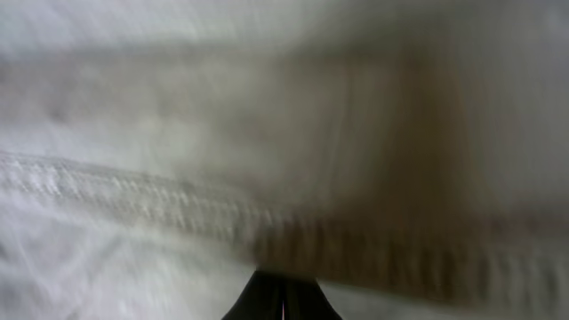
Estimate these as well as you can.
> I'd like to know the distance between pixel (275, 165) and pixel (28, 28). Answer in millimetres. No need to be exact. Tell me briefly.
Straight line: 142 millimeters.
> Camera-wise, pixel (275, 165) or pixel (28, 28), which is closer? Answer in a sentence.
Pixel (275, 165) is nearer the lens.
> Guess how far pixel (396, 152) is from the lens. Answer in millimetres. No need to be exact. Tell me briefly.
93 millimeters, roughly.
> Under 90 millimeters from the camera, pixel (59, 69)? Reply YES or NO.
NO.
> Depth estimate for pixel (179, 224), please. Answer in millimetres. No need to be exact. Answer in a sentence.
It's roughly 122 millimeters from the lens.
